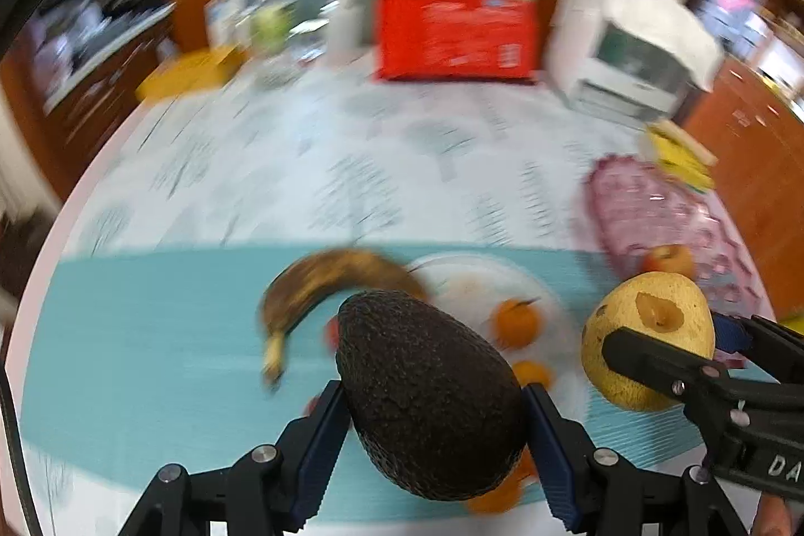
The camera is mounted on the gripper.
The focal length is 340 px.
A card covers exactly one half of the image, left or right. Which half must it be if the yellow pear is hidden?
Right.

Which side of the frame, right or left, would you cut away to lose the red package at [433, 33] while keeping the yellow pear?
Left.

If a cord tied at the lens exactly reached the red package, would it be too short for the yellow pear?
No.

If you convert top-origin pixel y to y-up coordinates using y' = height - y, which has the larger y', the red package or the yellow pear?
The red package.

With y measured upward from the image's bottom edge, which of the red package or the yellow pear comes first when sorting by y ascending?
The yellow pear.

